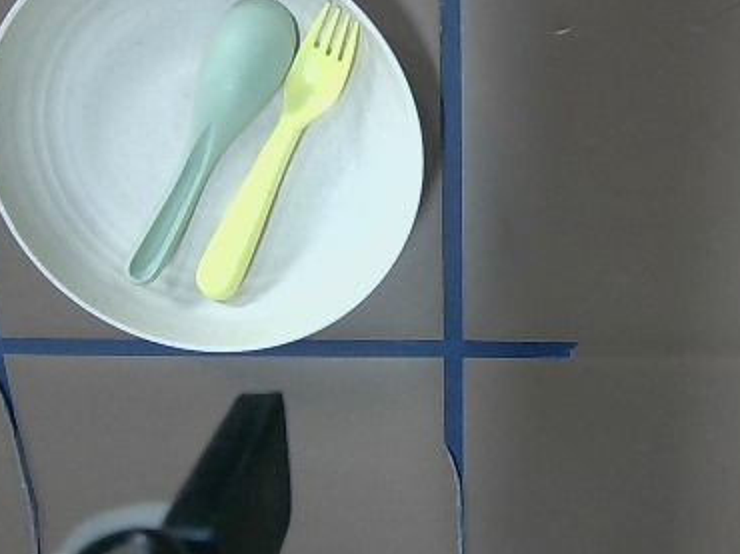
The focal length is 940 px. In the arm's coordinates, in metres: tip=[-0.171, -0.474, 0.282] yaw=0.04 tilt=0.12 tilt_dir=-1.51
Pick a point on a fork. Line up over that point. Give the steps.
Fork: pixel (275, 169)
Spot straight below the gripper: (534, 68)
Error right in the picture ≈ -0.121 m
Error up in the picture ≈ -0.043 m
Picture right, in the arm's axes = (cos(yaw), sin(yaw)) = (cos(0.04), sin(0.04)) = (0.999, 0.040)
Picture up, in the arm's axes = (-sin(yaw), cos(yaw)) = (-0.040, 0.999)
Move = error right × picture right + error up × picture up = -0.121 × (0.999, 0.040) + (-0.043) × (-0.040, 0.999) = (-0.119, -0.048) m
Target = tip + move = (-0.171, -0.474) + (-0.119, -0.048) = (-0.290, -0.522) m
Length of the move = √((-0.119)² + (-0.048)²) = 0.128 m
Lined up before moving (within 0.02 m)? 0.128 ≥ 0.02, so no
